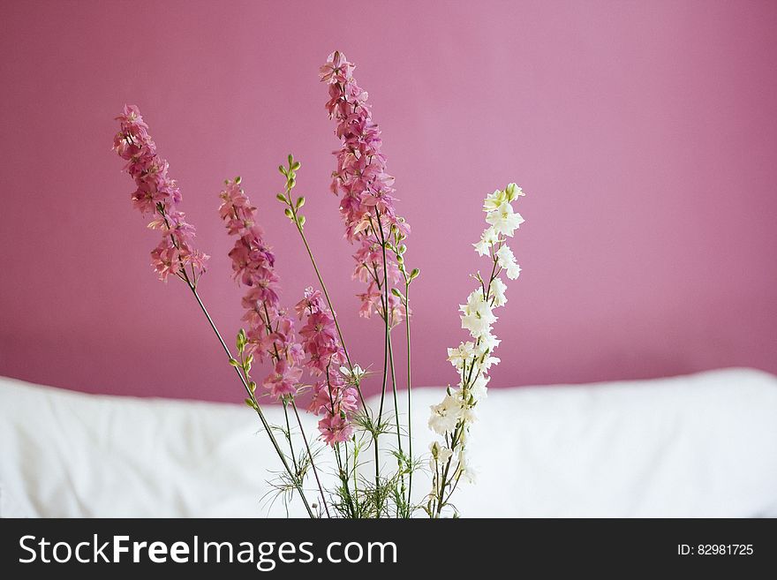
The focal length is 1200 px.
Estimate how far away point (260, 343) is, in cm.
85.0
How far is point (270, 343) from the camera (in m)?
0.847
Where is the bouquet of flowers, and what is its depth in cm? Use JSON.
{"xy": [318, 327], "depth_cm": 87.0}
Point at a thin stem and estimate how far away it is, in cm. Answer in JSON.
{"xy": [254, 403], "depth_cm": 88.6}
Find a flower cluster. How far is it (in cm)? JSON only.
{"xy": [474, 348], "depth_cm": 90.0}
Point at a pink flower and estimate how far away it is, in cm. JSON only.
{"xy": [363, 184], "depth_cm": 87.4}
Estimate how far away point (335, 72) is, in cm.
89.8
